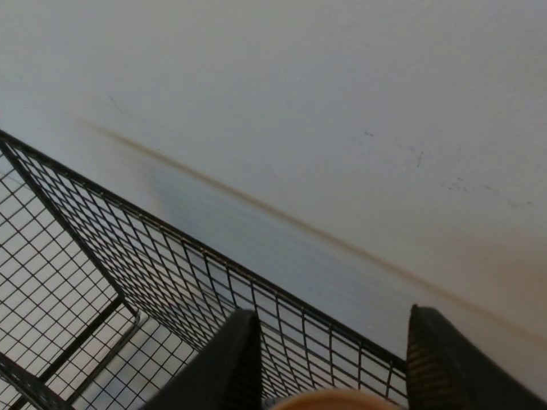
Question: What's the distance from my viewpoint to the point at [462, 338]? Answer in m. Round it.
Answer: Around 0.10 m.

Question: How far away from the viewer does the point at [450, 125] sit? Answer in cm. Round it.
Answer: That's 17 cm.

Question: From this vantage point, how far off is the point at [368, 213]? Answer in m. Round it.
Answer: It's about 0.23 m away.

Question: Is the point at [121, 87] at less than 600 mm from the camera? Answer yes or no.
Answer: Yes

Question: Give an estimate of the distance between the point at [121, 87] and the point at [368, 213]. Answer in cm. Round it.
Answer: I get 16 cm.

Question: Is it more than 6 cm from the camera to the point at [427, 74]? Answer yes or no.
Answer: Yes

